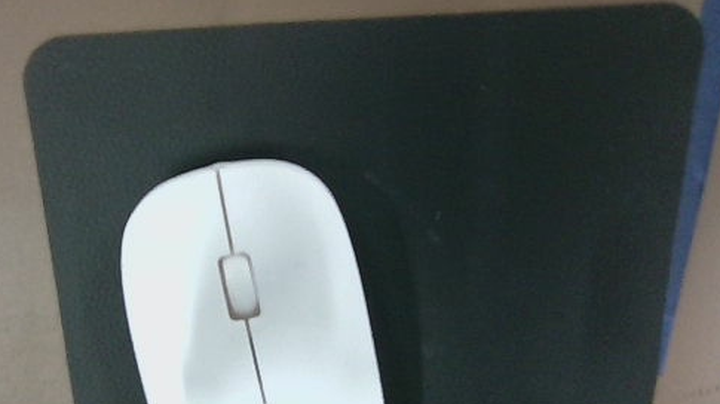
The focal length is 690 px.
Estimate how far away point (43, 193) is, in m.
0.18
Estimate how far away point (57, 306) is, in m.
0.19
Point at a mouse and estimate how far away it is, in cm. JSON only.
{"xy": [247, 309], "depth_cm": 16.2}
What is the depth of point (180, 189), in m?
0.16
